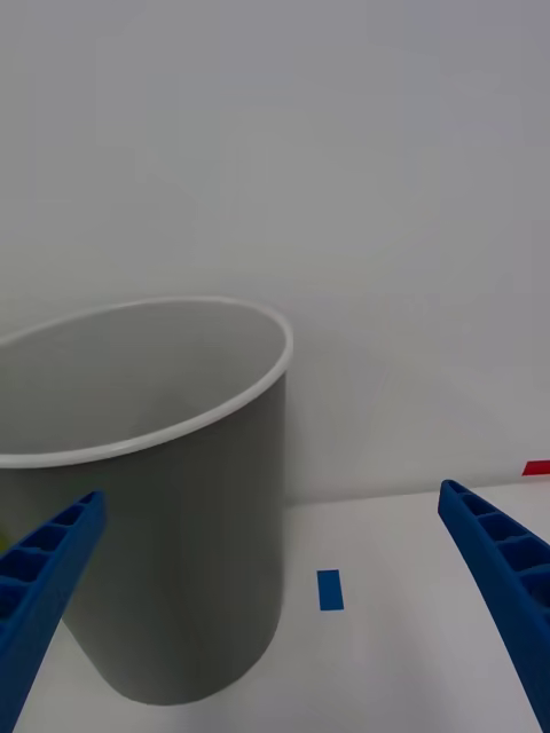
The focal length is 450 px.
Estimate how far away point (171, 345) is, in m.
0.37
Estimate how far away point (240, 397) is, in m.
0.21
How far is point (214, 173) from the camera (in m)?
0.32
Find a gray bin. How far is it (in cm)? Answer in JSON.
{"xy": [149, 517], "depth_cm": 20.9}
